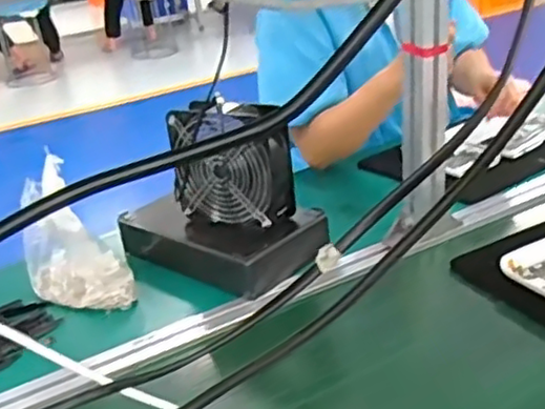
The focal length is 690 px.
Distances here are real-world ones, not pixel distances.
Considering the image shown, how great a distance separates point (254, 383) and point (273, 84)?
58.3 cm

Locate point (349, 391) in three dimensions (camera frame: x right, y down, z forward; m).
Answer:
(0.077, 0.188, 0.677)

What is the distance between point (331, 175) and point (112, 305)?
0.461m

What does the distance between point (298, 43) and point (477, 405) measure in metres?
0.680

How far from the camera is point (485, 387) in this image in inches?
25.52

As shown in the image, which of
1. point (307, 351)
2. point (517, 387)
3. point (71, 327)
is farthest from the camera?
point (71, 327)

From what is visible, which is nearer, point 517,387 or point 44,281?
point 517,387

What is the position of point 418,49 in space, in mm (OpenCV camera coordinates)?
(171, -179, 811)

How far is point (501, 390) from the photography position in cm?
64.2

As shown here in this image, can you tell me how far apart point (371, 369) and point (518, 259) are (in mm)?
252

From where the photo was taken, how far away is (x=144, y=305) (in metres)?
0.853

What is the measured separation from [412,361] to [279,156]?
0.301 m

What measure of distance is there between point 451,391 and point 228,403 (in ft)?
0.721

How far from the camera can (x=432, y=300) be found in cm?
77.1

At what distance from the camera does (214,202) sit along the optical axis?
874mm

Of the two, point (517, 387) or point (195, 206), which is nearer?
point (517, 387)

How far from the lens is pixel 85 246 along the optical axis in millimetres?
843

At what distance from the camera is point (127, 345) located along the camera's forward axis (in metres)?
0.761

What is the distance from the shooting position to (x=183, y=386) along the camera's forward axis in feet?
1.947

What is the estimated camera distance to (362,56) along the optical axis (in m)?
1.159

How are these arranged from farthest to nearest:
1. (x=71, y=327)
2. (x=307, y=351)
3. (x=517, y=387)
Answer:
(x=71, y=327) → (x=307, y=351) → (x=517, y=387)

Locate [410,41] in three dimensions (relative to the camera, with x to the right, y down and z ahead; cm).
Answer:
(16.1, -18.9, 81.2)
